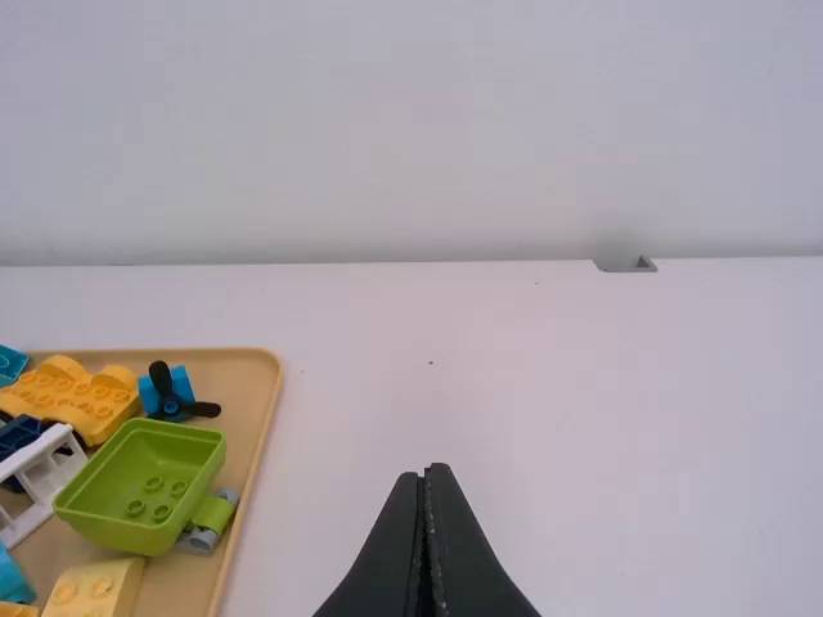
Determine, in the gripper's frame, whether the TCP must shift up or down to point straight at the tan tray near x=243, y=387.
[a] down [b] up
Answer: [a]
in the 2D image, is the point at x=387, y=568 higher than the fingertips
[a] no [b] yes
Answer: [a]
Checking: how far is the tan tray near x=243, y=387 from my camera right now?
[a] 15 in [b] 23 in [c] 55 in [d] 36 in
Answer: [a]
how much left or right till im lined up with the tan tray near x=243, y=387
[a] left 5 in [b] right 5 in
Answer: [a]
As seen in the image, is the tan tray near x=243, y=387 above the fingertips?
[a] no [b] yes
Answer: [b]
